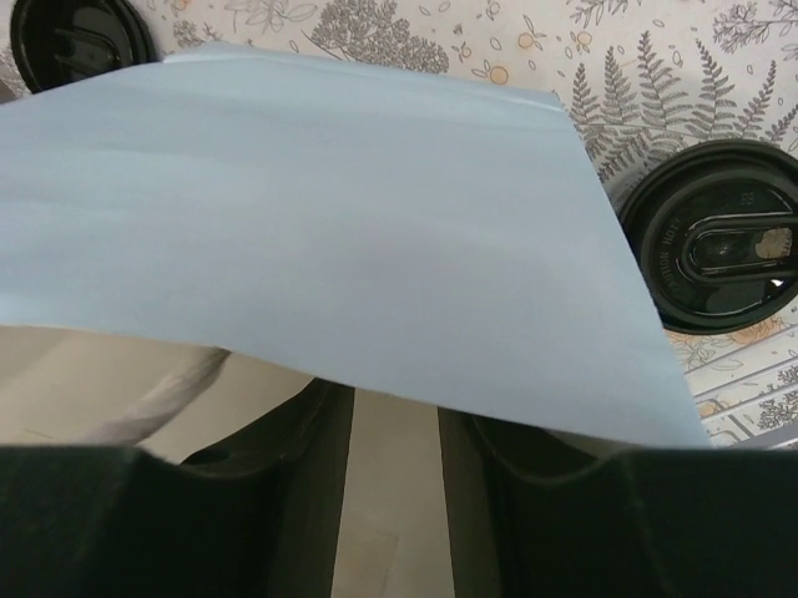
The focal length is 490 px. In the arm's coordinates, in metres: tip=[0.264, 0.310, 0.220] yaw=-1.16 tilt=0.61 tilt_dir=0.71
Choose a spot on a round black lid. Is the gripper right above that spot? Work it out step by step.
Round black lid: pixel (711, 221)
Spot straight below the gripper: (460, 249)
Error right in the picture ≈ 0.117 m
Error up in the picture ≈ 0.035 m
Picture right, in the arm's axes = (cos(yaw), sin(yaw)) = (cos(-1.16), sin(-1.16)) = (0.399, -0.917)
Picture up, in the arm's axes = (-sin(yaw), cos(yaw)) = (0.917, 0.399)
Move = error right * picture right + error up * picture up = 0.117 * (0.399, -0.917) + 0.035 * (0.917, 0.399) = (0.079, -0.093) m
Target = tip + move = (0.264, 0.310) + (0.079, -0.093) = (0.343, 0.217) m
Length of the move = sqrt(0.079^2 + (-0.093)^2) = 0.122 m
Lined up (within 0.02 m)? 0.122 >= 0.02, so no
